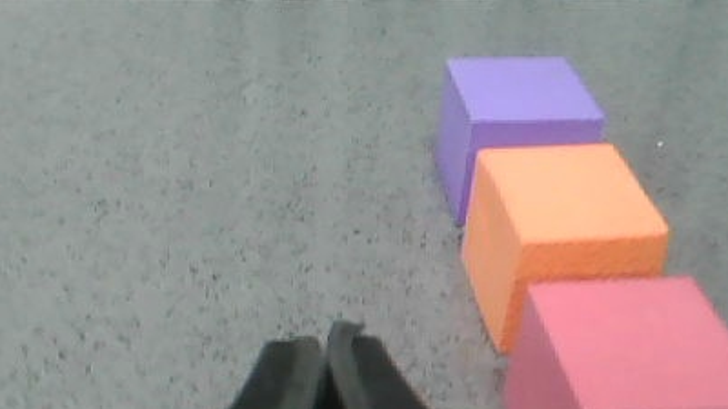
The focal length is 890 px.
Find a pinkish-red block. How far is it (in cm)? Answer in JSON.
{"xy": [639, 408], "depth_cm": 26.2}
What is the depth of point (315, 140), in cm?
49.0
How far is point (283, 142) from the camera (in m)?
0.487
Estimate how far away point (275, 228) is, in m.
0.424
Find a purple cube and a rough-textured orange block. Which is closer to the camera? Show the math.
Purple cube: at (503, 102), depth ≈ 40.9 cm
Rough-textured orange block: at (556, 211), depth ≈ 34.0 cm
Depths: 34.0 < 40.9
Closer: rough-textured orange block
